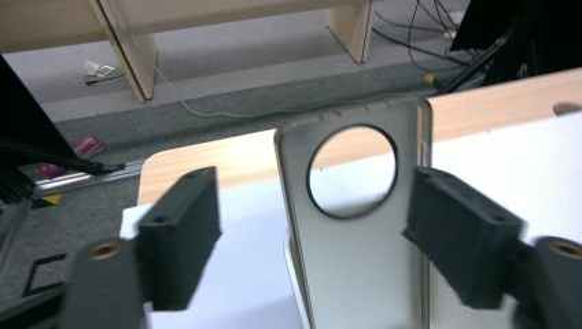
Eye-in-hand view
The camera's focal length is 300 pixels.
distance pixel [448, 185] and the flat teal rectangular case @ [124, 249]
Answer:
Not in view
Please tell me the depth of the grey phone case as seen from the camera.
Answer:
0.162 meters
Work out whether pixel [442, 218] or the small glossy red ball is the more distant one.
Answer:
Not in view
